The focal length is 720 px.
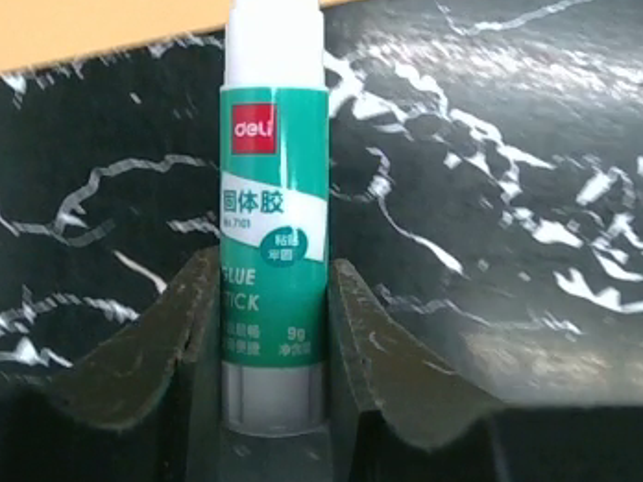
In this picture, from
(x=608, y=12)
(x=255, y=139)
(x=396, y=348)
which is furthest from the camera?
(x=608, y=12)

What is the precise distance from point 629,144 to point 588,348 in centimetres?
6.9

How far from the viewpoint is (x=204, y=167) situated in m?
0.25

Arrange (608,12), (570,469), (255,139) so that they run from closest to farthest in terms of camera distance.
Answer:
(570,469)
(255,139)
(608,12)

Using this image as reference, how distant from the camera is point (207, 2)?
23.7cm

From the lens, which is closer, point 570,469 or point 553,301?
point 570,469

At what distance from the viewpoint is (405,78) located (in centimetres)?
23.8

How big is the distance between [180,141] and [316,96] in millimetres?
131

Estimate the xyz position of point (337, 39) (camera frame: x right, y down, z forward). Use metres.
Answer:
(0.005, -0.067, 0.238)

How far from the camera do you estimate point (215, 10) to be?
23.7 centimetres

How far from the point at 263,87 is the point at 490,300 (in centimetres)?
15.2

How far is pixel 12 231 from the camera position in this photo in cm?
25.3

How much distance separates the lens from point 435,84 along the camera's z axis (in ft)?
0.78

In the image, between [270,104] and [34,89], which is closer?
[270,104]

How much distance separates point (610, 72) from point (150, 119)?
0.15m

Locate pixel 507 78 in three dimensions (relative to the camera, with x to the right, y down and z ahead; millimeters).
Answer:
(61, -54, 237)

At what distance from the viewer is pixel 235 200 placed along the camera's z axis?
122 mm

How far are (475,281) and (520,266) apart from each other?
0.051 feet

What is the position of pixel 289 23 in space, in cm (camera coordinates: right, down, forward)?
(-0.5, -3.7, 11.9)

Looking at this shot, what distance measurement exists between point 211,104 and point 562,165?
11.9 centimetres

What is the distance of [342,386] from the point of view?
9.3cm

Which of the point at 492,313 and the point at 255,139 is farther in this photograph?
the point at 492,313

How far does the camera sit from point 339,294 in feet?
0.40
